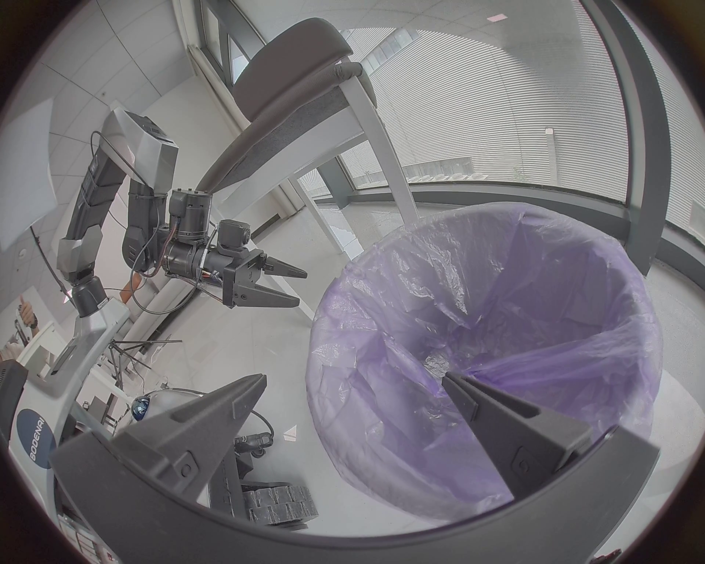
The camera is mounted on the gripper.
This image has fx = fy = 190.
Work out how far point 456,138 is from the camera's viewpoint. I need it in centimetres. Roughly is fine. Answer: around 49 cm
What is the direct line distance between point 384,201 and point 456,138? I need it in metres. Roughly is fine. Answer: around 0.54 m
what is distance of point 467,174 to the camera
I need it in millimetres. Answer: around 552 mm
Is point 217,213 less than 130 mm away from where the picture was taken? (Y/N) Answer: N
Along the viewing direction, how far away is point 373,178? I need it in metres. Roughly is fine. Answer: around 1.05 m
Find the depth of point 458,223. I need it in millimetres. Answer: around 165 mm
